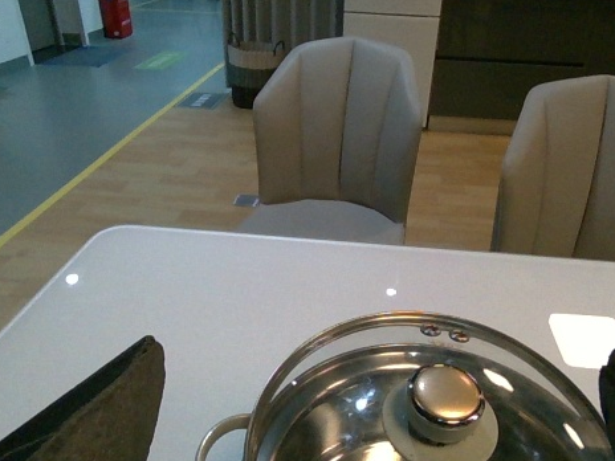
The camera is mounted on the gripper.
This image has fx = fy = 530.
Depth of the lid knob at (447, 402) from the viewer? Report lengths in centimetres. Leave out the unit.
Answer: 29.5
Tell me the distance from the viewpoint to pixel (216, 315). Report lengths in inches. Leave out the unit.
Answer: 27.1
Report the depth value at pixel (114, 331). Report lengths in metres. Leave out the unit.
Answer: 0.661
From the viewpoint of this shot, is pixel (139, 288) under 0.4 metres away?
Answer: no
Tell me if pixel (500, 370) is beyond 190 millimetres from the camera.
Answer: yes
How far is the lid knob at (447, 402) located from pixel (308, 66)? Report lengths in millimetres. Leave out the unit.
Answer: 1320
